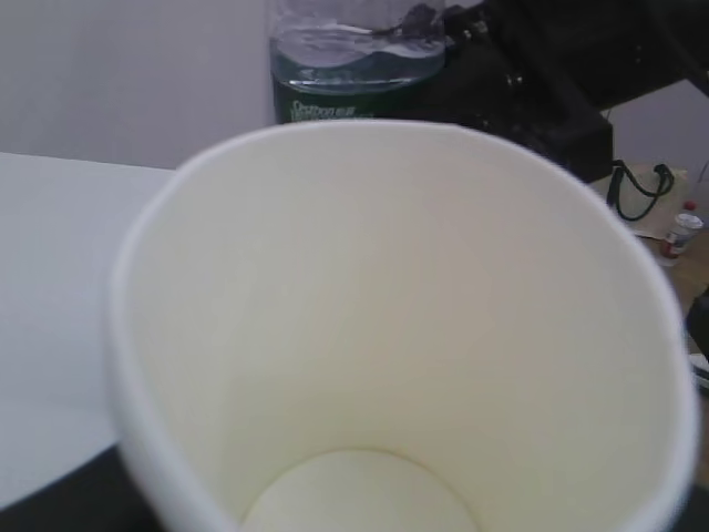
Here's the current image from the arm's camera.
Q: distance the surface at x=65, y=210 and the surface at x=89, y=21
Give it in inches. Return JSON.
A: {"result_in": 15.1}
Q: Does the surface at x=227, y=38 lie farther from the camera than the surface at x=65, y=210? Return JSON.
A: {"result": true}
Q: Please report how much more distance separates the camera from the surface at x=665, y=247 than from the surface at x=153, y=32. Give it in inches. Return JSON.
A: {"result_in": 45.7}
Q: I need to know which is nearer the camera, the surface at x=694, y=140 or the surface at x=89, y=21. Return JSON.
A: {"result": "surface at x=89, y=21"}
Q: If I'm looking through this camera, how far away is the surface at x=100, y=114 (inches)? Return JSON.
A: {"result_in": 29.6}
